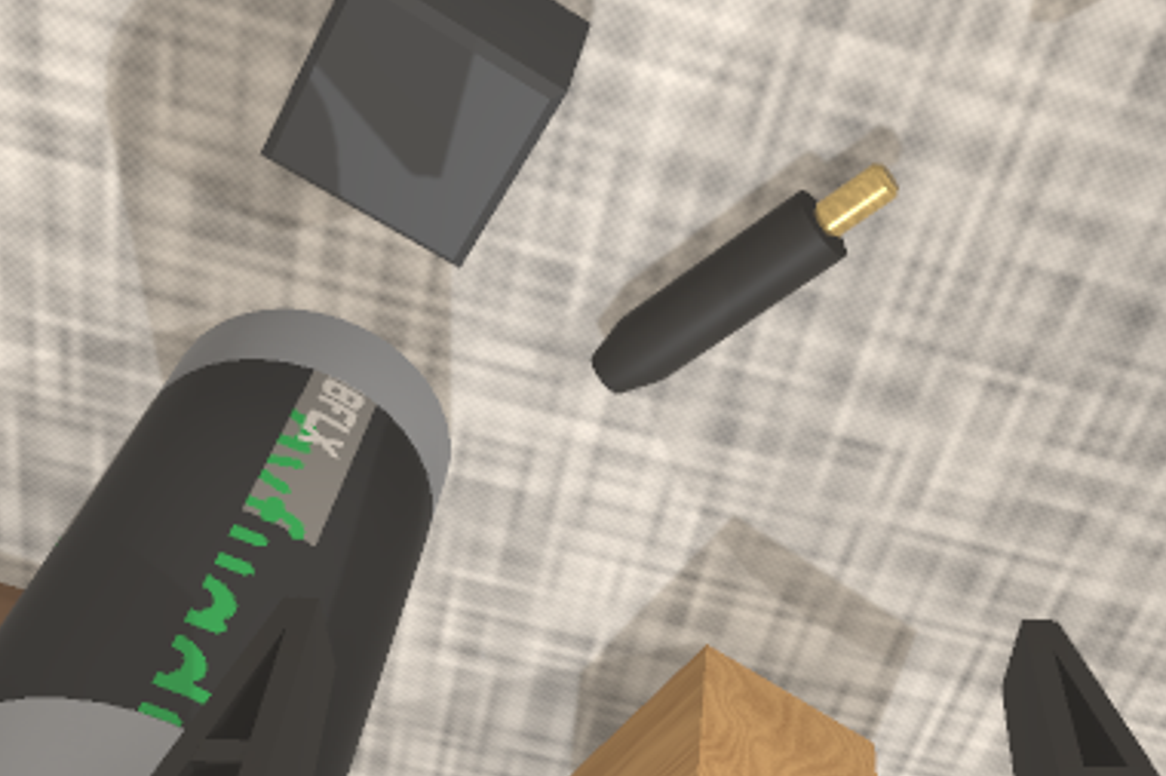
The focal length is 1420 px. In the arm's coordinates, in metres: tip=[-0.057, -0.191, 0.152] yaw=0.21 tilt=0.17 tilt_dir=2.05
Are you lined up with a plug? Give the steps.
Plug: pixel (737, 283)
Where the gripper would land: (702, 299)
Offset right in the image ≈ 0.005 m
Offset up in the image ≈ 0.003 m
Image right, in the arm's axes = (cos(yaw), sin(yaw)) = (cos(0.21), sin(0.21)) = (0.978, 0.208)
Image up, in the arm's axes = (-sin(yaw), cos(yaw)) = (-0.208, 0.978)
Move = offset right × image right + offset up × image up = 0.005 × (0.978, 0.208) + 0.003 × (-0.208, 0.978) = (0.004, 0.004) m
New position = tip + move = (-0.057, -0.191) + (0.004, 0.004) = (-0.053, -0.187) m
Distance to move = √(0.004² + 0.004²) = 0.006 m
Lined up (within 0.02 m)? 0.006 < 0.02, so yes
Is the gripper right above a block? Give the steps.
Block: pixel (428, 87)
Where the gripper would land: (702, 299)
Offset right in the image ≈ -0.033 m
Offset up in the image ≈ 0.035 m
Image right, in the arm's axes = (cos(yaw), sin(yaw)) = (cos(0.21), sin(0.21)) = (0.978, 0.208)
Image up, in the arm's axes = (-sin(yaw), cos(yaw)) = (-0.208, 0.978)
Move = offset right × image right + offset up × image up = -0.033 × (0.978, 0.208) + 0.035 × (-0.208, 0.978) = (-0.040, 0.027) m
New position = tip + move = (-0.057, -0.191) + (-0.040, 0.027) = (-0.097, -0.164) m
Distance to move = √((-0.040)² + 0.027²) = 0.048 m
Lined up (within 0.02 m)? 0.048 ≥ 0.02, so no
